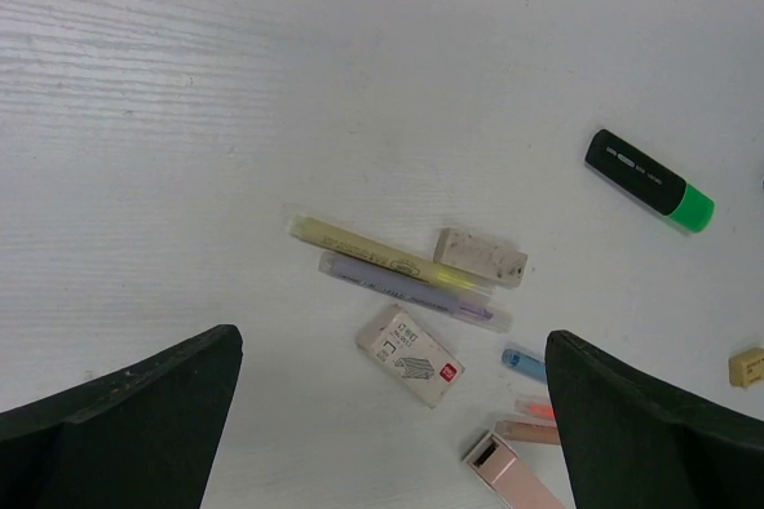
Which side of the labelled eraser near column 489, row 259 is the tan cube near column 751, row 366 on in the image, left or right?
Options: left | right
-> right
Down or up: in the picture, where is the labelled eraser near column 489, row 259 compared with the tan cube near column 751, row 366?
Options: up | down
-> up
